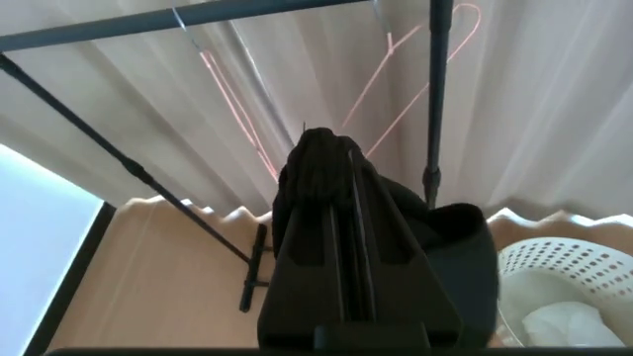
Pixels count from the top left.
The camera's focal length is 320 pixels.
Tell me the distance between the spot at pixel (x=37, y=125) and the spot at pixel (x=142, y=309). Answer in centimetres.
95.9 centimetres
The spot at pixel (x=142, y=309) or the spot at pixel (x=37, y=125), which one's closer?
The spot at pixel (x=37, y=125)
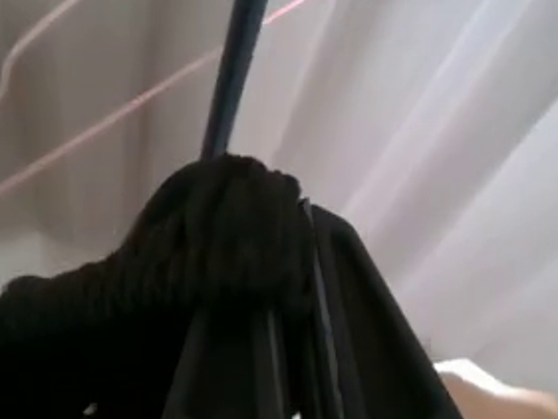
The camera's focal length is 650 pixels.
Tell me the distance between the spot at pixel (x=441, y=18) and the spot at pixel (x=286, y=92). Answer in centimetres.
21.8 centimetres
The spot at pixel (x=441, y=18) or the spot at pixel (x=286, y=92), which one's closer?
The spot at pixel (x=441, y=18)
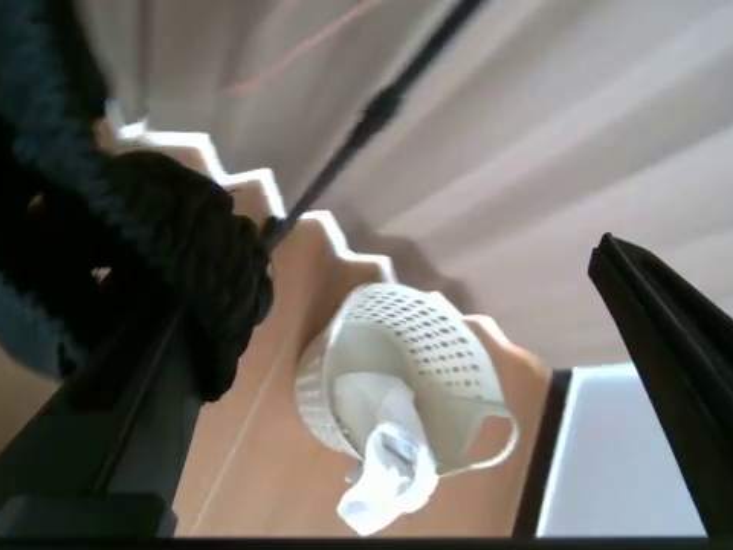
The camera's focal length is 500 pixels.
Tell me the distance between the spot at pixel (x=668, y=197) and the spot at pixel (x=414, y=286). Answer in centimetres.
80.2 centimetres
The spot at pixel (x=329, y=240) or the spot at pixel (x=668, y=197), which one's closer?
The spot at pixel (x=668, y=197)
